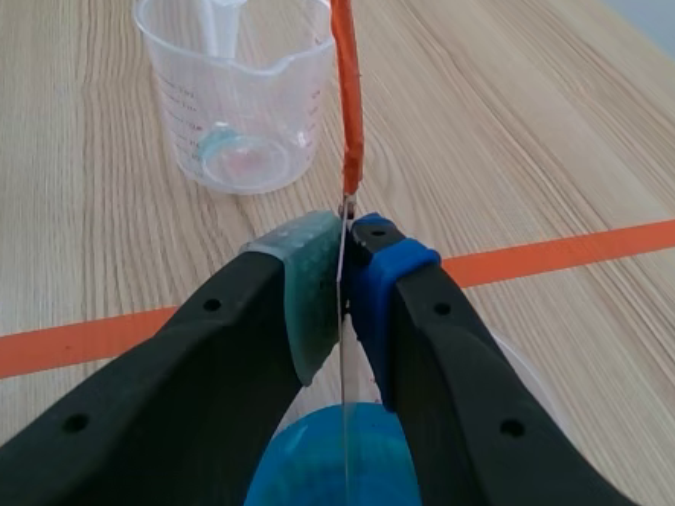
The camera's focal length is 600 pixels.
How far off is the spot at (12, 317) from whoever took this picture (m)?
0.261
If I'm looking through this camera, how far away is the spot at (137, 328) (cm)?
26.1
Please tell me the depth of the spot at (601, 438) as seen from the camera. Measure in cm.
24.0
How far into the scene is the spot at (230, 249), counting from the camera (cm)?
29.5
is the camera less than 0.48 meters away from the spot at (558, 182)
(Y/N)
Y.
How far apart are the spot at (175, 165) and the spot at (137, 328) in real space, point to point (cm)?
10.7
